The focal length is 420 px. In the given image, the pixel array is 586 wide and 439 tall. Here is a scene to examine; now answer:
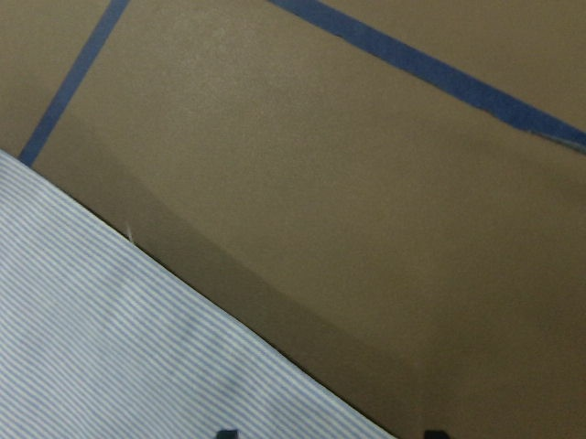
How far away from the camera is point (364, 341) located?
163 millimetres

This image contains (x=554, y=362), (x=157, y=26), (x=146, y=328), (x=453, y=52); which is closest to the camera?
(x=554, y=362)

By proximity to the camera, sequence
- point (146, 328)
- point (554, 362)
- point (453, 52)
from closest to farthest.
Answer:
1. point (554, 362)
2. point (453, 52)
3. point (146, 328)

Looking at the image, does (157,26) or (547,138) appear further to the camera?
(157,26)

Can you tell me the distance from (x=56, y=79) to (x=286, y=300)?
0.548ft

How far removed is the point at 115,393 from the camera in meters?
0.19

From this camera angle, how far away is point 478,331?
0.15m

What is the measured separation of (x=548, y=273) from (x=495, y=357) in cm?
3.5

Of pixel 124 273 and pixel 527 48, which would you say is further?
pixel 124 273

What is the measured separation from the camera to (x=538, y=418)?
14.4 cm

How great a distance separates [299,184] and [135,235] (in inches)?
3.19

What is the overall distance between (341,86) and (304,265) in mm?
76

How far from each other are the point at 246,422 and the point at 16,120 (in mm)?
194

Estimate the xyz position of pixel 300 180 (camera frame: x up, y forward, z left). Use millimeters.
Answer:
(16, 177, -3)

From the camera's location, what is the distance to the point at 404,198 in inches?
6.49

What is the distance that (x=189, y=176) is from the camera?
0.19 metres

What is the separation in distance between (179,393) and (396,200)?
0.393ft

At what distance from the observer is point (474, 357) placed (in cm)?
15.2

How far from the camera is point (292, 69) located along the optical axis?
18.4 centimetres

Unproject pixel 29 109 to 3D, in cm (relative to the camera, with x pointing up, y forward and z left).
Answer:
(5.7, 22.2, 13.9)

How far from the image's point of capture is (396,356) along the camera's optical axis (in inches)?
6.27

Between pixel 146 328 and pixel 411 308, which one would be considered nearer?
pixel 411 308

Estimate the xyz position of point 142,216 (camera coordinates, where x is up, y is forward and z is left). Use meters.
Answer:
(0.001, 0.196, 0.070)
